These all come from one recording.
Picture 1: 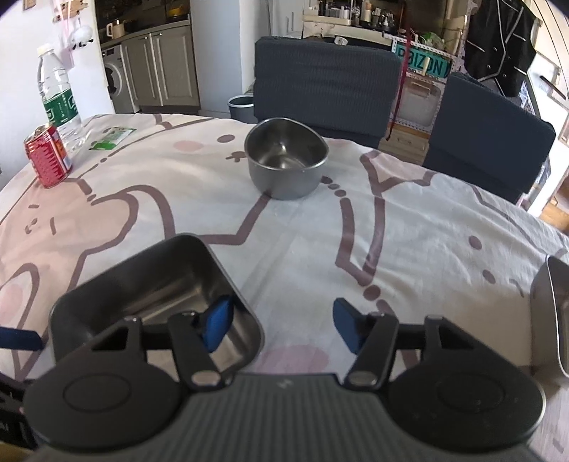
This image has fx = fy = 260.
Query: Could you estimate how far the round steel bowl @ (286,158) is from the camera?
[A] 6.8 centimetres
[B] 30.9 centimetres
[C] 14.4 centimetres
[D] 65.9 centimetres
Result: [B]
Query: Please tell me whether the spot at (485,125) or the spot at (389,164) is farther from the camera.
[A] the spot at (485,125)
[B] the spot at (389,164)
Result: [A]
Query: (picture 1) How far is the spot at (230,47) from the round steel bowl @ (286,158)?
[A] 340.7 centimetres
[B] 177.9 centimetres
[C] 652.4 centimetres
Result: [B]
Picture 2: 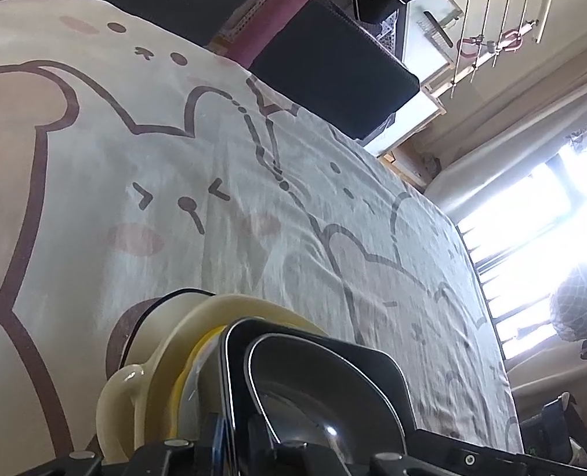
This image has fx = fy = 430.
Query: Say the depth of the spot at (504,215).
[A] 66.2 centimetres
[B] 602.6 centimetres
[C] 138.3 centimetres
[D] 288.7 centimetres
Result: [D]
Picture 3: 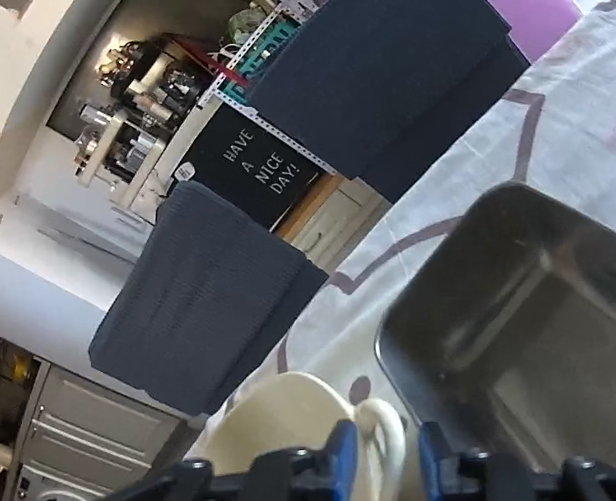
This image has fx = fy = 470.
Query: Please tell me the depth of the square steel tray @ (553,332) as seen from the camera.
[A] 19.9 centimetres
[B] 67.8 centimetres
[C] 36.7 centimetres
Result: [A]
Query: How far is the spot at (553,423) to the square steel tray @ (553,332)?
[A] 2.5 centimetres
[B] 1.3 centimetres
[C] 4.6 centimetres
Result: [C]
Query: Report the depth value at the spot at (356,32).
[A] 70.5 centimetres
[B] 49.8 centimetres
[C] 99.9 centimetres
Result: [A]
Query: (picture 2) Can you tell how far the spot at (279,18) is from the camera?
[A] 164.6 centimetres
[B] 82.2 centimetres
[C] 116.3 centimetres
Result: [A]
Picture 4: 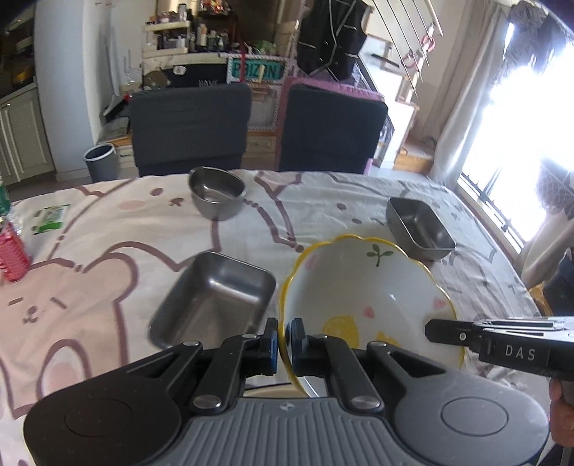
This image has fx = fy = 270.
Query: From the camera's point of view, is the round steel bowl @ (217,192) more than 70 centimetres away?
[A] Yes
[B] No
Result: [B]
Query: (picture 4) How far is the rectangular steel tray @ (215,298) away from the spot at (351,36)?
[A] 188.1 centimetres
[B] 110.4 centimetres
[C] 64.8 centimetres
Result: [A]
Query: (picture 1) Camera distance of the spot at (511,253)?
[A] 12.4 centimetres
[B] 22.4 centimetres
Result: [B]
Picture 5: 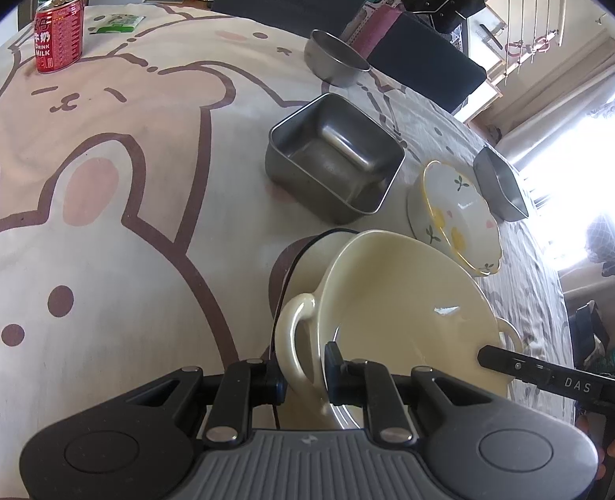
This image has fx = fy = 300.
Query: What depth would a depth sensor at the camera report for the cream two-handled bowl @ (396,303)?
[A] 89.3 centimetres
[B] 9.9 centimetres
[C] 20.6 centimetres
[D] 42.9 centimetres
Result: [C]
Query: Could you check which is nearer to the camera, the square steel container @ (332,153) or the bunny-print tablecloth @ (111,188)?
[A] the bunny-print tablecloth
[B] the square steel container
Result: [A]
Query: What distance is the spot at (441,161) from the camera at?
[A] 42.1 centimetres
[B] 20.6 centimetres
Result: [A]
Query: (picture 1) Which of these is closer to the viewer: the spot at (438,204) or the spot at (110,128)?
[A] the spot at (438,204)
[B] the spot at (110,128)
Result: [A]
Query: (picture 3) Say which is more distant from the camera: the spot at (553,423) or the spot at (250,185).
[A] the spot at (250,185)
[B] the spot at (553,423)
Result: [A]
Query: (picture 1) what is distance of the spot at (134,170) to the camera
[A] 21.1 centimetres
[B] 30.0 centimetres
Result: [B]
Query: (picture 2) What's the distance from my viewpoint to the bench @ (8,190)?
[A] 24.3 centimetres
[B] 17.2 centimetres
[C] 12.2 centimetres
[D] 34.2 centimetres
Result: [A]
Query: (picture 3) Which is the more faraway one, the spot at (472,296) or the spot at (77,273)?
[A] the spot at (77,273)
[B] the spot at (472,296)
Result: [A]
